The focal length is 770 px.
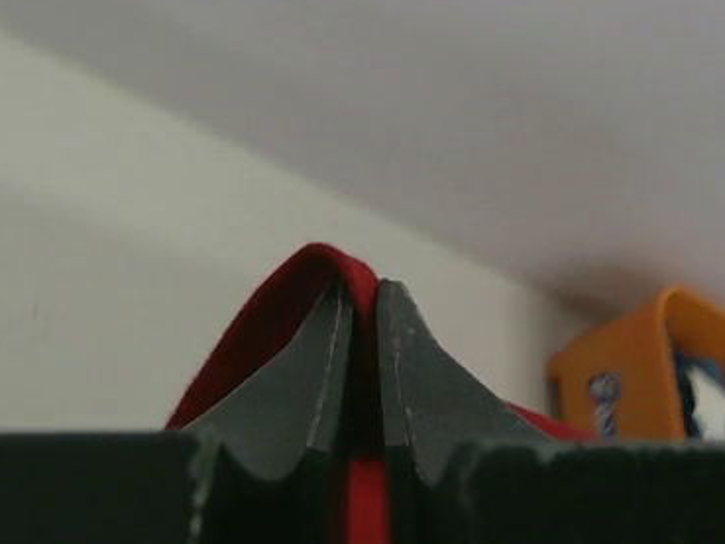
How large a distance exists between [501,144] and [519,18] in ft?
0.518

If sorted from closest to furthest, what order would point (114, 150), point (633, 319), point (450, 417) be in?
point (450, 417)
point (114, 150)
point (633, 319)

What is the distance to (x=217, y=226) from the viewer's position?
678mm

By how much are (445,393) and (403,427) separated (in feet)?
0.039

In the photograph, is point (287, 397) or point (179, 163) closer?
point (287, 397)

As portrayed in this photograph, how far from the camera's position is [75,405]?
547 mm

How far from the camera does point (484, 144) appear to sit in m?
0.728

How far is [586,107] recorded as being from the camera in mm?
676

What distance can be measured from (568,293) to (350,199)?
1.123 feet

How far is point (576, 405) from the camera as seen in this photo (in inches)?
34.10

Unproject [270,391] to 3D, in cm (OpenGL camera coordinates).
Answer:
(-1.1, -1.4, -9.3)

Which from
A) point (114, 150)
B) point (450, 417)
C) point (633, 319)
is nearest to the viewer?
point (450, 417)

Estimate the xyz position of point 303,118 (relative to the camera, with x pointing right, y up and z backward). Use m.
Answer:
(-0.055, 0.142, -0.708)

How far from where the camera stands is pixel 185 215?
66.3cm

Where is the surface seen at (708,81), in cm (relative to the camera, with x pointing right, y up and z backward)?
(29.5, 16.2, -63.8)

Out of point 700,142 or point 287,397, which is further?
point 700,142

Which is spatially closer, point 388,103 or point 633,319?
point 388,103

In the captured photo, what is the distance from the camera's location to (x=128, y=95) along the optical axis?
2.203 ft

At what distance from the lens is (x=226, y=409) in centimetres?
8.8

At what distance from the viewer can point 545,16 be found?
586mm

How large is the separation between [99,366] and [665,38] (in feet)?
1.653

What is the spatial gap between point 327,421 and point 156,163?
61.5 centimetres

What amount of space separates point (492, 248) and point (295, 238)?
0.881 feet
